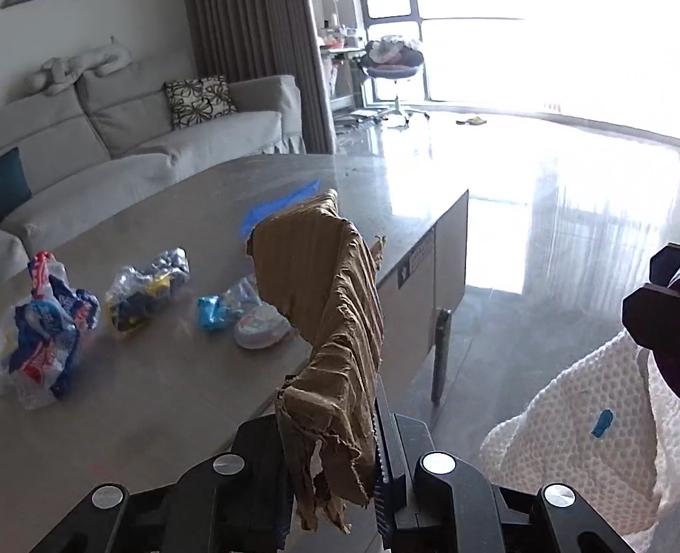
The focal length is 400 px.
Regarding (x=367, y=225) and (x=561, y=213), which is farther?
(x=561, y=213)

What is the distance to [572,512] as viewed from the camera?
56 mm

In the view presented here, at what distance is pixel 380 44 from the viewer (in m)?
3.243

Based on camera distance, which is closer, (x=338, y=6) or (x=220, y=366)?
(x=220, y=366)

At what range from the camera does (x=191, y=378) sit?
33.2cm

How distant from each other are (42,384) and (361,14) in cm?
455.9

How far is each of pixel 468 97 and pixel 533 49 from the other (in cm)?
88.8

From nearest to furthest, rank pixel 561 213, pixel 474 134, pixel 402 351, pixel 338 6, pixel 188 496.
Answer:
pixel 188 496 → pixel 402 351 → pixel 561 213 → pixel 474 134 → pixel 338 6

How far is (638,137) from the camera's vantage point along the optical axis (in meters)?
2.751

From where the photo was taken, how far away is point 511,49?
3182 millimetres

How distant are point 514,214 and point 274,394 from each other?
4.913 ft

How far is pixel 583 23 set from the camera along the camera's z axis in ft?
8.511

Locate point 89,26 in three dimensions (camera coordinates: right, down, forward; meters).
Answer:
(-1.517, -1.566, 1.741)

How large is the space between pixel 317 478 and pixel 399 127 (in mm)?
3502

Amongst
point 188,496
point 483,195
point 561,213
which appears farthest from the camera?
point 483,195

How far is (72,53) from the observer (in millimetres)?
1705

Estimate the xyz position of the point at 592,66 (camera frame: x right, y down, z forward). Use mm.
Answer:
(2349, -1967, 2777)

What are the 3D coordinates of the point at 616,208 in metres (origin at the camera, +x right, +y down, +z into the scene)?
(1.296, -0.331, 1.524)

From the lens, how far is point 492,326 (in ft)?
3.158

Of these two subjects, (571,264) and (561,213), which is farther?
(561,213)

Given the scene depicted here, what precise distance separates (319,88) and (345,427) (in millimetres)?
2514

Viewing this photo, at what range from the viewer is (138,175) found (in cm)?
143.8

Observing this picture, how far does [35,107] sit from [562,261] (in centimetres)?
246.8
